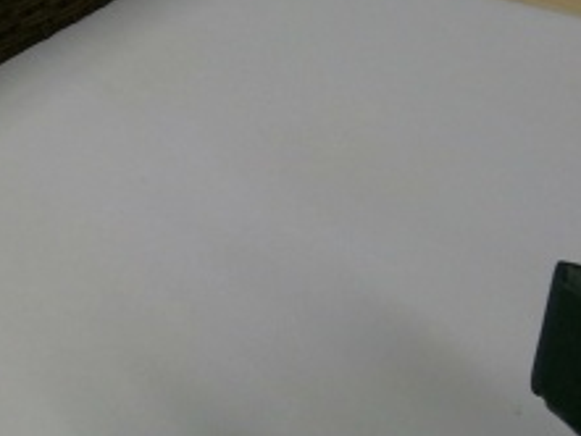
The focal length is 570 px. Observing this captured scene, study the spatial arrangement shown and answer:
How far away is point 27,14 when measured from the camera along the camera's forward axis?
365mm

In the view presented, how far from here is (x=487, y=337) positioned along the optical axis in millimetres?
221

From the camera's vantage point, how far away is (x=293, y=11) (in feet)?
1.262

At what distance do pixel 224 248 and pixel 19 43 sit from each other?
0.234 meters

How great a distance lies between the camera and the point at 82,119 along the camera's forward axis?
319mm

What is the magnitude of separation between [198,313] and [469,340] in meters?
0.102

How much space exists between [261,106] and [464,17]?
0.141 metres

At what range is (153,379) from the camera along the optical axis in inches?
8.19

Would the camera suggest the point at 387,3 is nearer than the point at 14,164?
No

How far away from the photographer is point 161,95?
33.1cm

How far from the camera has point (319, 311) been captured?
22.9 centimetres

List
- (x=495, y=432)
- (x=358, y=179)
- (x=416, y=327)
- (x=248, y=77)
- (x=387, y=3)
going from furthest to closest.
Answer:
(x=387, y=3), (x=248, y=77), (x=358, y=179), (x=416, y=327), (x=495, y=432)

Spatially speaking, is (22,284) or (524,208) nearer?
(22,284)

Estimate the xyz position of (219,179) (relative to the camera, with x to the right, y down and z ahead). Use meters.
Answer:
(-0.036, -0.019, 0.282)

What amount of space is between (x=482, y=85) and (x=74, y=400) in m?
0.255

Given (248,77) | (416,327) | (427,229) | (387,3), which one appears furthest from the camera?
(387,3)

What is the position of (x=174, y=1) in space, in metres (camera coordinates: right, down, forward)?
(-0.084, -0.157, 0.408)

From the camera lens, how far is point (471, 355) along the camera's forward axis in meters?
0.216

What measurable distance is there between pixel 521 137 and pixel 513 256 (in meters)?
0.073

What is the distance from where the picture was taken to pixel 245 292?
236mm

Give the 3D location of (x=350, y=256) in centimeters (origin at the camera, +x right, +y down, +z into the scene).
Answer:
(2.4, 1.6, 24.8)

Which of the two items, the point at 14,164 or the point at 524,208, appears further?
the point at 14,164

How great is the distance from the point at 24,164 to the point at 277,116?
140mm
